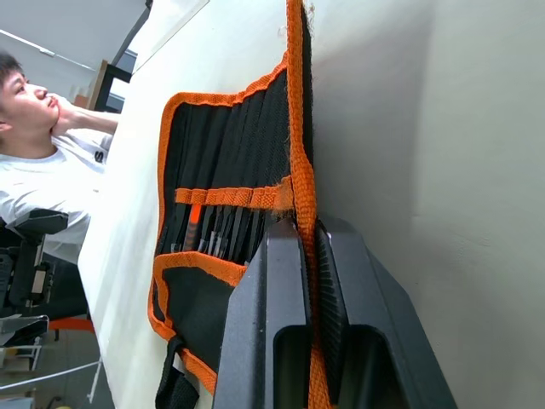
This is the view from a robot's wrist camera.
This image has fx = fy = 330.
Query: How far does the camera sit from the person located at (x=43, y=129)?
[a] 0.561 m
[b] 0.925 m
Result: [b]
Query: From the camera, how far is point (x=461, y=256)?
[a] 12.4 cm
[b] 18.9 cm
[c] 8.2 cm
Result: [c]
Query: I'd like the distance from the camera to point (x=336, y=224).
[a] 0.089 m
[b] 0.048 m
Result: [a]
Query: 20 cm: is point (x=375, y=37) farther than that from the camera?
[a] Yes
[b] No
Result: [b]
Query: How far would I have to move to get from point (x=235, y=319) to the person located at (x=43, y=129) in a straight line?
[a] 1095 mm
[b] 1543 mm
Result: [a]
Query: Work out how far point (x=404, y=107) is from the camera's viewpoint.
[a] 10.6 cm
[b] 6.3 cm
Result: [a]
